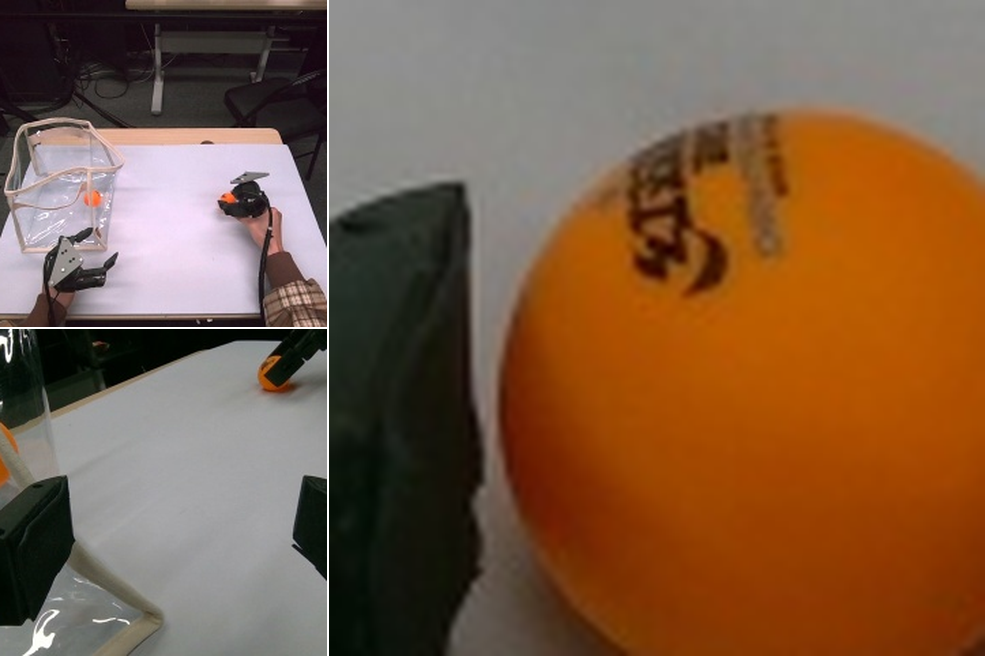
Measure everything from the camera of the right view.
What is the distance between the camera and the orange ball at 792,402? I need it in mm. 79 millimetres
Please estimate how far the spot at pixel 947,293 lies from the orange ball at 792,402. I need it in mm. 11 millimetres
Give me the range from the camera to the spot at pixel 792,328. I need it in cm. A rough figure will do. 8 centimetres
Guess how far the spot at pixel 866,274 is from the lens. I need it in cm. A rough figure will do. 8 centimetres
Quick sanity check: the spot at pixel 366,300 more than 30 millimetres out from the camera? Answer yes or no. yes
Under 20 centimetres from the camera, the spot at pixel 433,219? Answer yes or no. yes
